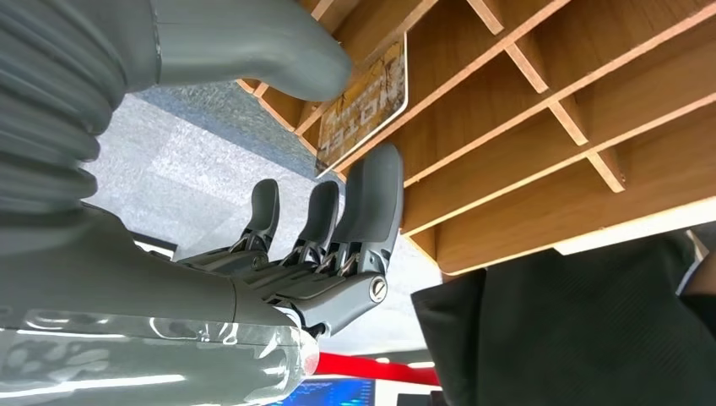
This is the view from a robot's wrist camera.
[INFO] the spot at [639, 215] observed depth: 12.7 centimetres.
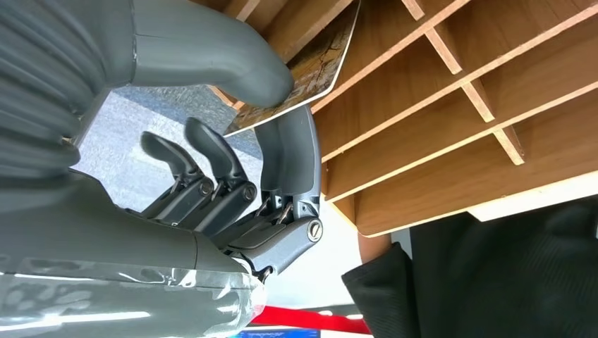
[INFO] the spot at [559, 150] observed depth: 12.5 centimetres.
